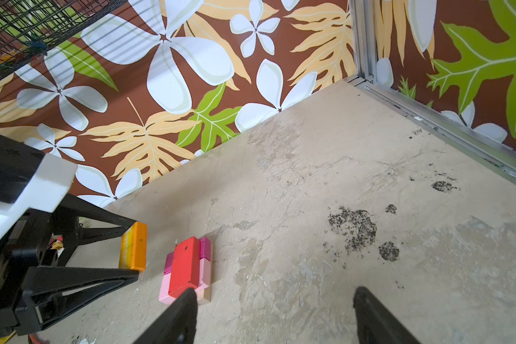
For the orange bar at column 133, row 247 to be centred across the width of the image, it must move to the right.
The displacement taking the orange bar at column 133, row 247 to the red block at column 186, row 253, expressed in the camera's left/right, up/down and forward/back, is 5 cm right, 1 cm down and 2 cm forward.
